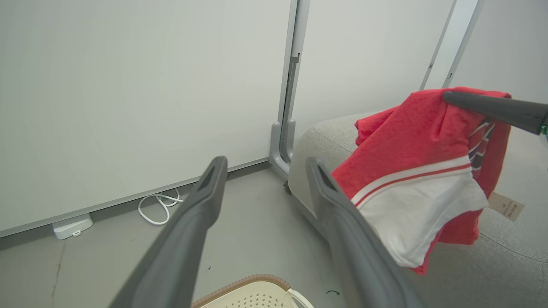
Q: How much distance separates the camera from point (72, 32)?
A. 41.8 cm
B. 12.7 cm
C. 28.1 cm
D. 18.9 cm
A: A
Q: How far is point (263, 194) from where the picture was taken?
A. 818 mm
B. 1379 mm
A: A
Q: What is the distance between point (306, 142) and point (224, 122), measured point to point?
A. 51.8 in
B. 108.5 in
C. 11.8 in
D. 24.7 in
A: C
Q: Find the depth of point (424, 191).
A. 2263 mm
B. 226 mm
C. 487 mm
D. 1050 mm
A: B
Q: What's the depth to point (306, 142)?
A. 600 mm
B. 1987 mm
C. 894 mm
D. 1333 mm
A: A
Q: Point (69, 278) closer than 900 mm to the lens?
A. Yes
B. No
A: A
